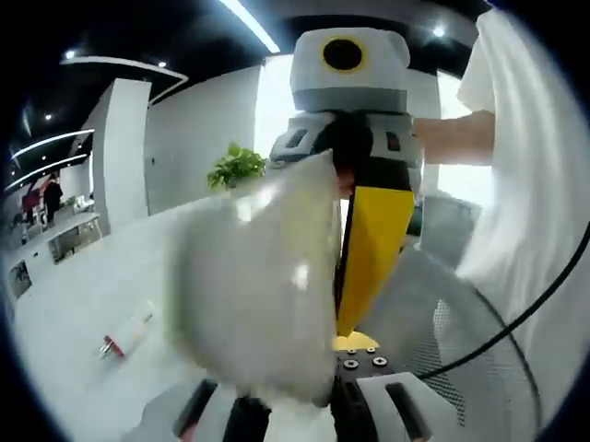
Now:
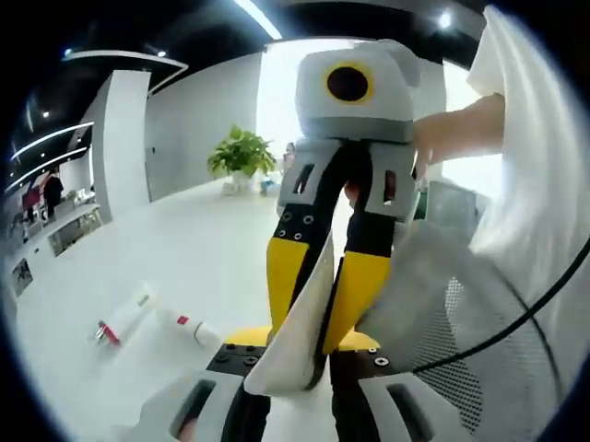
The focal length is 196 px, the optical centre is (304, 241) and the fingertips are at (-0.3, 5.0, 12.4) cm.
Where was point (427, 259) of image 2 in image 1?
[417, 280]
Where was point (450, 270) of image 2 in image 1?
[438, 293]
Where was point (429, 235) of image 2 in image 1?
[419, 260]
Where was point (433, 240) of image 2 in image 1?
[422, 264]
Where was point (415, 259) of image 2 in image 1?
[406, 279]
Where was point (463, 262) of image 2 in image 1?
[450, 286]
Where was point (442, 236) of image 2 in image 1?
[431, 261]
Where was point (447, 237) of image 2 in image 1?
[436, 262]
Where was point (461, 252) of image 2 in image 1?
[447, 277]
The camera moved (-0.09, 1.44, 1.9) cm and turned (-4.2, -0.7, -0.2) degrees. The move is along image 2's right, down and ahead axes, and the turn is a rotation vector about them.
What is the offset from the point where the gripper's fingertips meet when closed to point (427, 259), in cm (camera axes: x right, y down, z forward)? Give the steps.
Match in image 1: (417, 280)
Lens distortion: too large to triangulate
Depth by eye ≈ 21.1 cm
Right of the camera ≈ 15.5 cm
Down from the camera ≈ 2.3 cm
From the fingertips = (right, down, depth) − fingertips = (15.5, 2.3, 21.1) − (-0.3, 5.0, 12.4) = (15.8, -2.7, 8.7) cm
Would closing now pinch that exact spot? no
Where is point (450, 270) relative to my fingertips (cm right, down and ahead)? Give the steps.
Match in image 1: (438, 293)
Lens distortion: too large to triangulate
Depth by eye ≈ 18.0 cm
Right of the camera ≈ 17.1 cm
Down from the camera ≈ 3.4 cm
From the fingertips = (right, down, depth) − fingertips = (17.1, 3.4, 18.0) − (-0.3, 5.0, 12.4) = (17.4, -1.6, 5.6) cm
Would closing now pinch that exact spot? no
